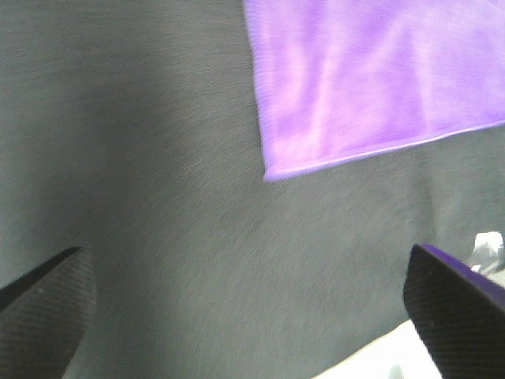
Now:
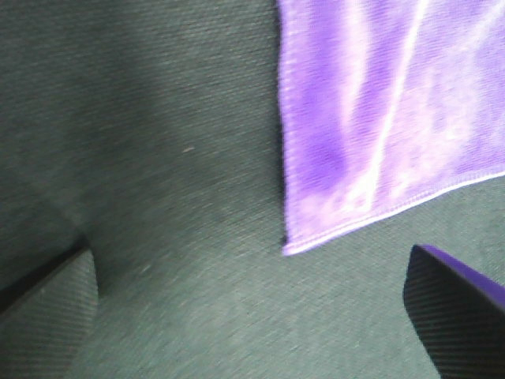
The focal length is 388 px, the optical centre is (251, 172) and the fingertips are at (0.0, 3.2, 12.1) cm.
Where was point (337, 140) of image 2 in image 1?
[291, 113]
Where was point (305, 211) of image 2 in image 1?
[275, 151]
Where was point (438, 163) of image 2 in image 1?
[361, 135]
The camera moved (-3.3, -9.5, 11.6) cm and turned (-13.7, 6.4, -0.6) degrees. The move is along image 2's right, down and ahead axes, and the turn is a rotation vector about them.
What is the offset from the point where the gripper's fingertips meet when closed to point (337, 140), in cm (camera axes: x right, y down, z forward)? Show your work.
Match in image 1: (291, 113)
Lens distortion: small
Corrected for the turn = (291, 113) rotated by (13.7, -6.4, 0.6) degrees = (250, 13)
Disparity in y = 13 - 140 = -127 px
Pixels from centre = 13 - 172 = -159 px
Depth = (focal length × move down - pixels from centre × move ahead) / disparity = (388 × (-9.5) - (-159) × 11.6) / (-127) = (-3686 - (-1844.4)) / (-127) = -1841.6 / (-127) = 14.5 cm
Right of the camera = (x - centre x) × depth / focal length = (337 - 251) × 14.5 / 388 = 3.2 cm
Down from the camera = (y - centre y) × depth / focal length = (140 - 172) × 14.5 / 388 = -1.2 cm
From the fingertips = (right, down, depth) - fingertips = (3.2, -1.2, 14.5) - (0.0, 3.2, 12.1) = (3.2, -4.4, 2.4) cm
Would closing now pinch that exact spot? no
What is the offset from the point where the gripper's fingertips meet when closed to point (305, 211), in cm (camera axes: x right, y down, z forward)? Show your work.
Match in image 1: (275, 151)
Lens distortion: small
Corrected for the turn = (275, 151) rotated by (13.7, -6.4, 0.6) degrees = (232, 55)
Disparity in y = 55 - 211 = -156 px
Pixels from centre = 55 - 172 = -117 px
Depth = (focal length × move down - pixels from centre × move ahead) / disparity = (388 × (-9.5) - (-117) × 11.6) / (-156) = (-3686 - (-1357.2)) / (-156) = -2328.8 / (-156) = 14.9 cm
Right of the camera = (x - centre x) × depth / focal length = (305 - 251) × 14.9 / 388 = 2.1 cm
Down from the camera = (y - centre y) × depth / focal length = (211 - 172) × 14.9 / 388 = 1.5 cm
From the fingertips = (right, down, depth) - fingertips = (2.1, 1.5, 14.9) - (0.0, 3.2, 12.1) = (2.1, -1.7, 2.8) cm
Would closing now pinch that exact spot? no
